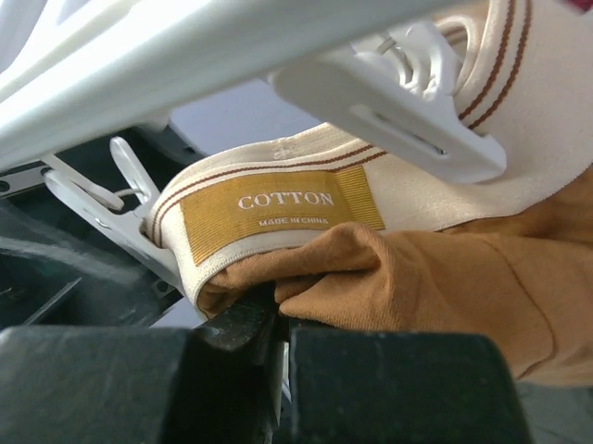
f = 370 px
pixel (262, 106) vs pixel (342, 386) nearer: Pixel (342, 386)
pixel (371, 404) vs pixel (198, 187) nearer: Pixel (371, 404)
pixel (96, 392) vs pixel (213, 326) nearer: Pixel (96, 392)
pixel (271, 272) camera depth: 3.7 in
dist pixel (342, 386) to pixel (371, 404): 0.1 in
